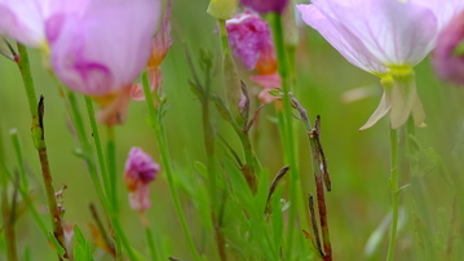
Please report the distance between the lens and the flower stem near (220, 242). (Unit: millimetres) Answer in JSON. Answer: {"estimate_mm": 385}
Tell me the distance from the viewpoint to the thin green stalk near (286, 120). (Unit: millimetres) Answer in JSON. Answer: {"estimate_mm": 396}
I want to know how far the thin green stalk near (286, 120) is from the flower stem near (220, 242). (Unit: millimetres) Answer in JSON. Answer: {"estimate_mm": 42}
